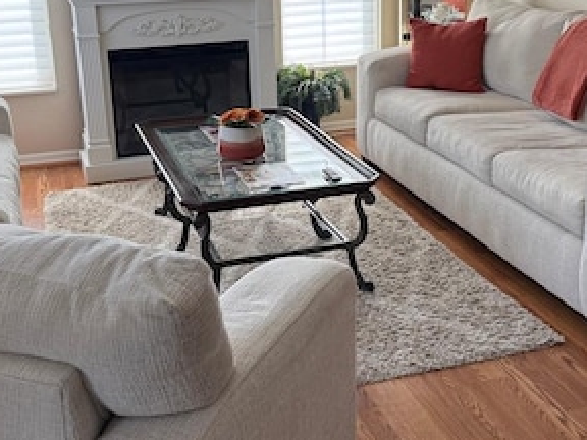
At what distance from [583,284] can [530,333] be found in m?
0.26

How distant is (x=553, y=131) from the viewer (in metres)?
3.81

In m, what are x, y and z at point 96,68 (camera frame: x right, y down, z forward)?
(-1.07, -0.83, 4.83)

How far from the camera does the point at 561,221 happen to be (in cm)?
312

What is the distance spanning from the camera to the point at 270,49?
5083 millimetres

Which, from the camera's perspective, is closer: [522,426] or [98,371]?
[98,371]

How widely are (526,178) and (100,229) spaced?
200 centimetres

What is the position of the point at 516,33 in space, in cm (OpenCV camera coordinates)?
(114, -95, 440)

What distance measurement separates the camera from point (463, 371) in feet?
9.57

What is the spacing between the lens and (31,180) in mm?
5030

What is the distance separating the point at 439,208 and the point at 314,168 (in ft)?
2.90

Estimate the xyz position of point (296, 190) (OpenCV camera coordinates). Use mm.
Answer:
(12, -107, 3125)

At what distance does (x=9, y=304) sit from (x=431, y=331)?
2000 mm

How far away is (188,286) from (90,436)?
29cm

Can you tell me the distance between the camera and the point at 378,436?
2.60 meters

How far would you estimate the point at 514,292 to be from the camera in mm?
3462

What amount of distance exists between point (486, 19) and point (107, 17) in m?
2.05

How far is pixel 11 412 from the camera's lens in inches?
55.4

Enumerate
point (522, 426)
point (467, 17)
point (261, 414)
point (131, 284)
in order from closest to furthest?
1. point (131, 284)
2. point (261, 414)
3. point (522, 426)
4. point (467, 17)

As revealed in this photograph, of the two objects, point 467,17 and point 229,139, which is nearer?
point 229,139

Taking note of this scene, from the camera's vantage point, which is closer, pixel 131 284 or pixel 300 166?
pixel 131 284

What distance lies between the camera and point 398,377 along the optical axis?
2.89 meters

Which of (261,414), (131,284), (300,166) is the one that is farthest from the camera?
(300,166)
